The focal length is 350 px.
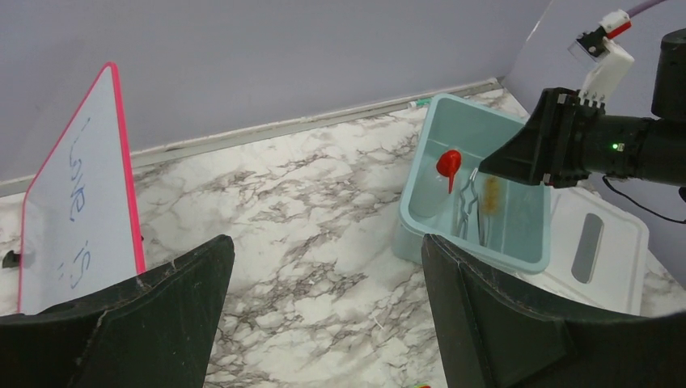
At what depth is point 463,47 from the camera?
76.5 centimetres

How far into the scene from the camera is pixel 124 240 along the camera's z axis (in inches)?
12.29

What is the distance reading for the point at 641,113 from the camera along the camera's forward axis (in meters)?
0.666

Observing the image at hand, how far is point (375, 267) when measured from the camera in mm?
582

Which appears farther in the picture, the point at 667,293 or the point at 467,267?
the point at 667,293

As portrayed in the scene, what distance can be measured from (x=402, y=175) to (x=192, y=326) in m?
0.612

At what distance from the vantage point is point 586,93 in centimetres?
34.8

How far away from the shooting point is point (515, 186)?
2.094ft

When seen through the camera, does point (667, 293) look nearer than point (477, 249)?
No

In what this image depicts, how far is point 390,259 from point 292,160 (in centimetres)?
26.5

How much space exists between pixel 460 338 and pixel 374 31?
630mm

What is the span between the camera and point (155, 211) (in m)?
0.580

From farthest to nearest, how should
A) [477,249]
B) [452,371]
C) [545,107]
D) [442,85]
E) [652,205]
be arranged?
[442,85] → [652,205] → [477,249] → [545,107] → [452,371]

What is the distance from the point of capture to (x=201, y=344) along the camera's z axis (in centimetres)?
11.4

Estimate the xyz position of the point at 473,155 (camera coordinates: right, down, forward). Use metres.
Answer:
(0.252, -0.084, 0.691)

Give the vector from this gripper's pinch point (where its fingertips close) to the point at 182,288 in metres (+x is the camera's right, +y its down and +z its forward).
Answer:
(-0.040, 0.007, -0.049)

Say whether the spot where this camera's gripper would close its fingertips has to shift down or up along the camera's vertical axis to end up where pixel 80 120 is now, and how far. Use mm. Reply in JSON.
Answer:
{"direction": "up", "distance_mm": 120}

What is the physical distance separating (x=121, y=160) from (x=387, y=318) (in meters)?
0.412

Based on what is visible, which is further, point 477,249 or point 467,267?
point 477,249

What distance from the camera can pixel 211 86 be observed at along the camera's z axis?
0.588 metres

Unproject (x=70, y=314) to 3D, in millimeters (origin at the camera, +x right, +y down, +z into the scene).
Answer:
(-53, 22, 66)

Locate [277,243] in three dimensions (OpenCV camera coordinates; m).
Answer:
(-0.113, 0.076, 0.580)

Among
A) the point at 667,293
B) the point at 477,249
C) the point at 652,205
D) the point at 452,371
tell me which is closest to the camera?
the point at 452,371

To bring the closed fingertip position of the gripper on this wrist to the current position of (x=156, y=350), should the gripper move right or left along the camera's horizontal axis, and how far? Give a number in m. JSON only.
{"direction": "left", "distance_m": 0.040}

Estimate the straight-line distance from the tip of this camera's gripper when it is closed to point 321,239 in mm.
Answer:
450

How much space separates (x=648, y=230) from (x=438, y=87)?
525 millimetres

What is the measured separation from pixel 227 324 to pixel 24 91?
0.428 meters
